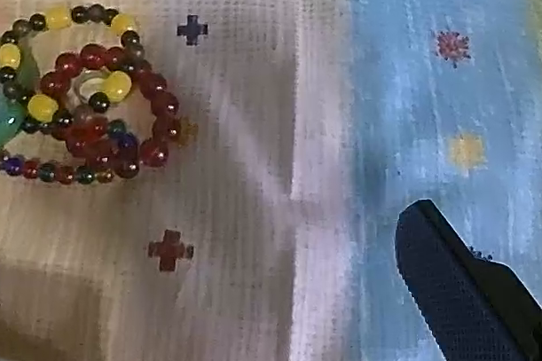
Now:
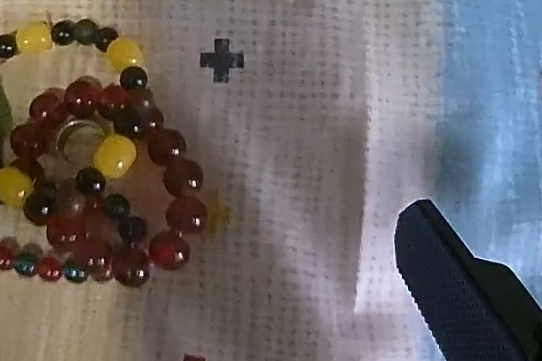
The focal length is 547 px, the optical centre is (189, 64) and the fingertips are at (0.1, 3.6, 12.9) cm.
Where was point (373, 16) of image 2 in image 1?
out of view
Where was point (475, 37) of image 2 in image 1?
[375, 8]
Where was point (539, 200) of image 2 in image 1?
[435, 123]
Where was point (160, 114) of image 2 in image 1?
[148, 64]
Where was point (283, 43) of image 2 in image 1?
[235, 16]
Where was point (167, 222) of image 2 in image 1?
[152, 133]
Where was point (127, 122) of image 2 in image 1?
[125, 65]
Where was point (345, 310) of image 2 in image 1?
[284, 196]
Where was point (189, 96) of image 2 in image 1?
[169, 52]
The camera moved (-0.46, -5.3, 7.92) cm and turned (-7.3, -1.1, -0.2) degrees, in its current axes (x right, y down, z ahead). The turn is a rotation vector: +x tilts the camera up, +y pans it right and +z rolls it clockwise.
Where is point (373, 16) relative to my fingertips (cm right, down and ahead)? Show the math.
Match in image 1: out of view, so can't triangulate
Estimated depth: about 20.0 cm
Right of the camera: about 7.0 cm
Down from the camera: about -1.8 cm
From the fingertips = (right, down, depth) - fingertips = (7.0, -1.8, 20.0) - (0.1, 3.6, 12.9) = (6.9, -5.4, 7.1) cm
If I closed now, would that point be between the fingertips? no
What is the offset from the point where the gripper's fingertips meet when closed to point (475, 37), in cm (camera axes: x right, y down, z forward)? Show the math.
Match in image 1: (375, 8)
Lens distortion: large, but it mostly cancels out here
With the camera's turn undone = (375, 8) rotated by (7.3, 1.1, 0.2) degrees = (391, -64)
Disparity in y = -64 - 37 = -101 px
Pixels from centre = -64 - 64 = -128 px
Depth = (focal length * move down - pixels from centre * move ahead) / disparity = (547 * (-5.3) - (-128) * 7.92) / (-101) = (-2899.1 - (-1013.76)) / (-101) = -1885.34 / (-101) = 18.7 cm
Right of the camera: about 10.8 cm
Down from the camera: about -1.0 cm
From the fingertips = (right, down, depth) - fingertips = (10.8, -1.0, 18.7) - (0.1, 3.6, 12.9) = (10.7, -4.6, 5.8) cm
If I closed now, would that point be between the fingertips? no
